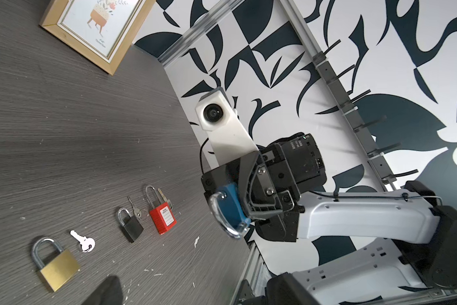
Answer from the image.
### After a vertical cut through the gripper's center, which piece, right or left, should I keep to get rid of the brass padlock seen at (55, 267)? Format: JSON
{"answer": "right"}

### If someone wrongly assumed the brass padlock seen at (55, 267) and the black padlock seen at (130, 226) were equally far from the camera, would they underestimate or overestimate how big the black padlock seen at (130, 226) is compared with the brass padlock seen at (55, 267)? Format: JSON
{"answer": "underestimate"}

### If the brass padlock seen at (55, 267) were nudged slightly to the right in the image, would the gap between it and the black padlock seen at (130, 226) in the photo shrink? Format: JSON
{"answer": "yes"}

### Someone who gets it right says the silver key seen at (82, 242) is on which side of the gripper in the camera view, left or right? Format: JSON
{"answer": "left"}

